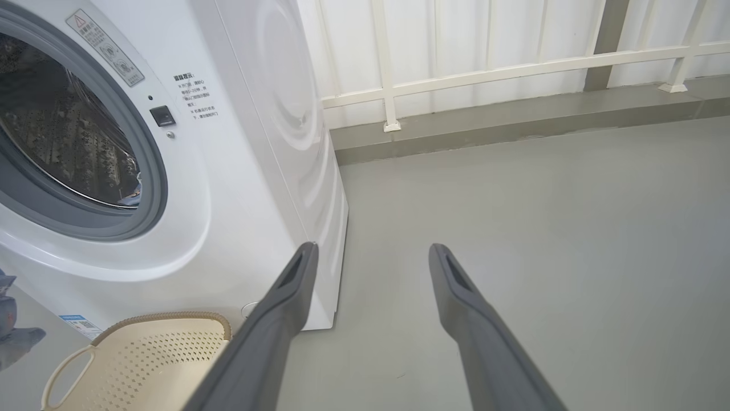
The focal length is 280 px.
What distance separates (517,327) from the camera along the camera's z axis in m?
0.469

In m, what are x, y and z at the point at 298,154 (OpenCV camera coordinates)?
(-0.109, -0.080, 0.463)

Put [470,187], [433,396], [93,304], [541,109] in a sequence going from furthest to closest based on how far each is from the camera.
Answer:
1. [541,109]
2. [470,187]
3. [93,304]
4. [433,396]

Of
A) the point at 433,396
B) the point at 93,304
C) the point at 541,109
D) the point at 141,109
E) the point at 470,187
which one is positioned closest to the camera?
the point at 141,109

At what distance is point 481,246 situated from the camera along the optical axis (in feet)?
2.082

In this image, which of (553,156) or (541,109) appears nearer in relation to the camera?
(553,156)

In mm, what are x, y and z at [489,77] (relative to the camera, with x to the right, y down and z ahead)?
(453, -454, 993)

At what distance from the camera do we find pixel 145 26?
9.79 inches

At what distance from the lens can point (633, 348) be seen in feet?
1.310

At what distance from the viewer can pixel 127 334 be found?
1.637ft

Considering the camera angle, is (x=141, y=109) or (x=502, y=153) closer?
(x=141, y=109)

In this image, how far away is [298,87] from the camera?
1.664ft

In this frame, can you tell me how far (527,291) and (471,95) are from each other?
0.875 metres

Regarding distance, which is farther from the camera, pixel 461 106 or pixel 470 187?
pixel 461 106

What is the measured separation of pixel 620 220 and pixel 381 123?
0.828 m

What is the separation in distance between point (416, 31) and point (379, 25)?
149 mm

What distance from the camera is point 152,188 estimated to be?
1.219ft

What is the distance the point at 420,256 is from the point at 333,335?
0.260 metres

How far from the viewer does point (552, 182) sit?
0.765 metres

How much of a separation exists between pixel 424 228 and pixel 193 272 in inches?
20.33

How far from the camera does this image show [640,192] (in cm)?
66.1

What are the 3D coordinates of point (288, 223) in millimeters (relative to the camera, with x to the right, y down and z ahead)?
(-106, 29, 392)

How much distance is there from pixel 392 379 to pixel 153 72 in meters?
0.518
